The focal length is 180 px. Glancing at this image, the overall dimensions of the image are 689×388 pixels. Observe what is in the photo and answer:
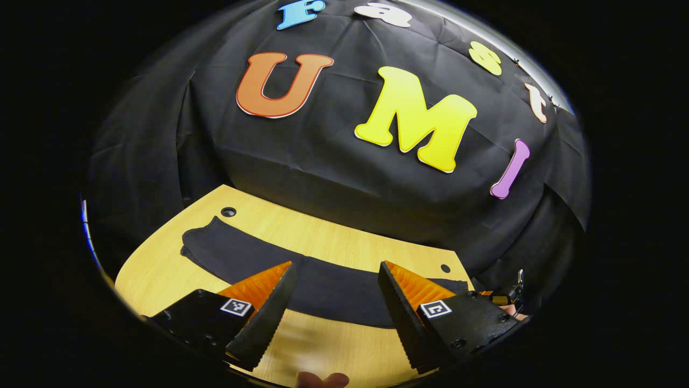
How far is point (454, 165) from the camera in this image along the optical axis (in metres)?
0.488

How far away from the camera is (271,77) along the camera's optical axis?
0.394 meters

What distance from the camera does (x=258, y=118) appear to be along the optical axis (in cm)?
45.9

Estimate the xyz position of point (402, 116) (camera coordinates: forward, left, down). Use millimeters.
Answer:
(440, -173, -276)

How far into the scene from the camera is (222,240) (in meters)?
0.372

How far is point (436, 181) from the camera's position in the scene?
51.5cm

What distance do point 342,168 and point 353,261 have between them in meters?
0.328

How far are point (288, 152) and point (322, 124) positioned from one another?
146mm

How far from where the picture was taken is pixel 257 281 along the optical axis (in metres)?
0.101

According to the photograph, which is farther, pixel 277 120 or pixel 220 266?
pixel 277 120

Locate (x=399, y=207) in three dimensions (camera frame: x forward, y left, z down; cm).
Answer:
(58.0, -19.2, 4.0)

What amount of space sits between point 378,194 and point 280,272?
474 mm

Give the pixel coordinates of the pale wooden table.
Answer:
[161,269]

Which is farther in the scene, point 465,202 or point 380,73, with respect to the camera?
point 465,202

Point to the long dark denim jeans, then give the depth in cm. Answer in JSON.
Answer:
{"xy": [323, 280], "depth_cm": 37.2}

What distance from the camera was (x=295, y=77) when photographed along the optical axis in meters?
0.400

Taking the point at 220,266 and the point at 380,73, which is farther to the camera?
the point at 380,73

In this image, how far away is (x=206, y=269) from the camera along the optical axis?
0.274 m

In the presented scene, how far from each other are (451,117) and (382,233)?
1.803 ft
